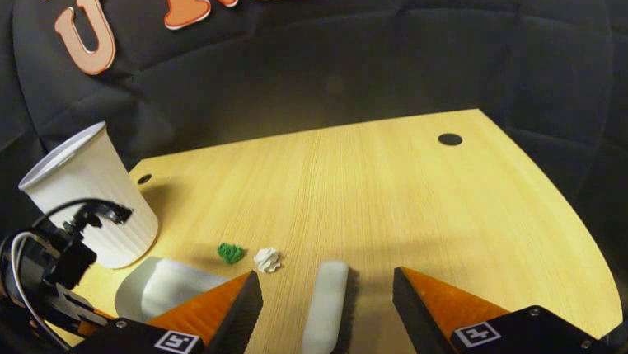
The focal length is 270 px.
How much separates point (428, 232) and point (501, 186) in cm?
16.5

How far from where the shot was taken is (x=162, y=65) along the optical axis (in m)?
0.518

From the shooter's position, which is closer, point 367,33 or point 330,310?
point 330,310

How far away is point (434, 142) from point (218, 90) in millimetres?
489

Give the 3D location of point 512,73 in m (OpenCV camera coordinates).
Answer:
(0.490, -0.291, 0.493)

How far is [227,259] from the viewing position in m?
0.343

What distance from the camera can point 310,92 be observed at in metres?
0.579

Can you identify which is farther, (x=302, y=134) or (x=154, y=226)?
(x=302, y=134)

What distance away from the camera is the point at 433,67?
0.517 metres

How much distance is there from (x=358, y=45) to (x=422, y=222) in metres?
0.407

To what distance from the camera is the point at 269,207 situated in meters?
0.442

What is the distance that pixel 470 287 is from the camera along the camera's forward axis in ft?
0.791

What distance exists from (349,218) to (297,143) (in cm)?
28.1

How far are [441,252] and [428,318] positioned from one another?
0.235 meters

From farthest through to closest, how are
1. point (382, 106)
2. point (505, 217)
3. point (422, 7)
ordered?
point (382, 106)
point (422, 7)
point (505, 217)

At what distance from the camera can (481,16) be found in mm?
411

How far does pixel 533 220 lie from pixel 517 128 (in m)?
0.466

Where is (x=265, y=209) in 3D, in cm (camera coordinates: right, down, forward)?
(-7.9, 6.0, 44.2)

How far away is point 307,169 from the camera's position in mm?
512

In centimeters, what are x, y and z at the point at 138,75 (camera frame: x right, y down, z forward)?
(-44.0, -29.3, 53.3)

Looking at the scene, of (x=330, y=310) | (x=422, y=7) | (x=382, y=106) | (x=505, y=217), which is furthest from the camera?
(x=382, y=106)

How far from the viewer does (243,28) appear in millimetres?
466

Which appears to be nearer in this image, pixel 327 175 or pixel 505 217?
pixel 505 217
